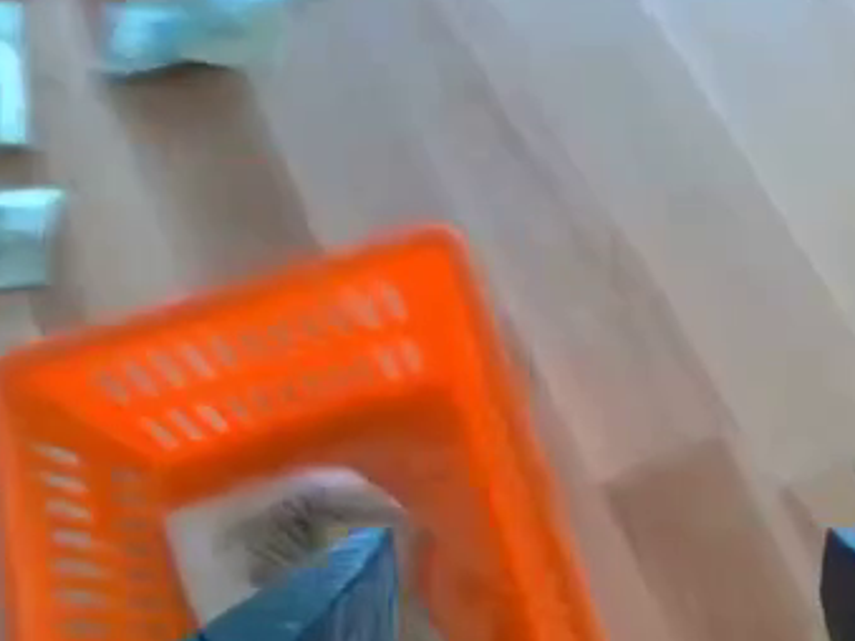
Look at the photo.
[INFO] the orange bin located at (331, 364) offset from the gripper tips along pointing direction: 11.3 cm
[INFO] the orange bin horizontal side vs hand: left
